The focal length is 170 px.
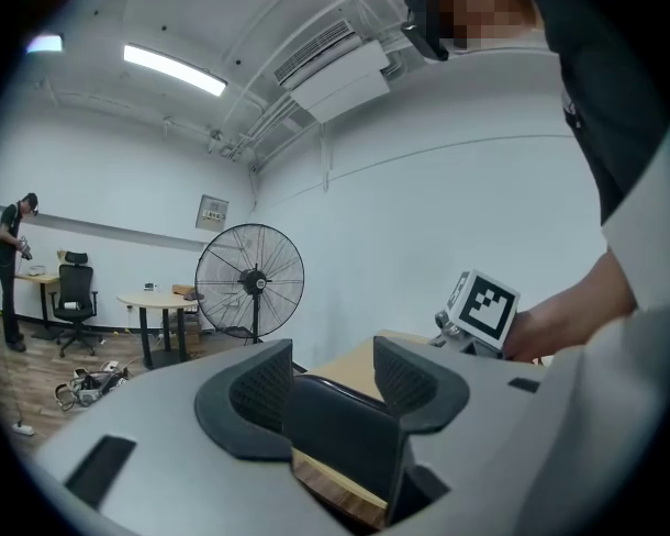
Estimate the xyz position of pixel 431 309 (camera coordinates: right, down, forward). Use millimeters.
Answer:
(666, 290, 1042)

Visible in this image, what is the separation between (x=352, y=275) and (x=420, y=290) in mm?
589

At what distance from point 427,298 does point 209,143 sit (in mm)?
3817

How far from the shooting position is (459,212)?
3.146 feet

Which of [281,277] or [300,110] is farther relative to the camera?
[300,110]

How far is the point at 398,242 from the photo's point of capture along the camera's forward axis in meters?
1.23

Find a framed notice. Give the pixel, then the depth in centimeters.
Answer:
(213,210), 235.9 centimeters

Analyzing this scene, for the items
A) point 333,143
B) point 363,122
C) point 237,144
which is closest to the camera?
point 363,122

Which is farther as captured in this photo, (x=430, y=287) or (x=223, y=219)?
(x=223, y=219)

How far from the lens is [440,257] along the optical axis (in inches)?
40.57

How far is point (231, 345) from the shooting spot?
2085 millimetres

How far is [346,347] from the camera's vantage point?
1.43 m

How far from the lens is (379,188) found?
135.6 centimetres

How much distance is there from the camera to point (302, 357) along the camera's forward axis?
176.5cm

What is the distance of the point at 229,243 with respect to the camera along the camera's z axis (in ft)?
3.30

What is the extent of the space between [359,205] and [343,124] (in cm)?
126.5

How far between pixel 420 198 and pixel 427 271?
569 millimetres

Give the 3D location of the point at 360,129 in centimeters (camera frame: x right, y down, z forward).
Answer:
(29.6, -157.2, 152.0)
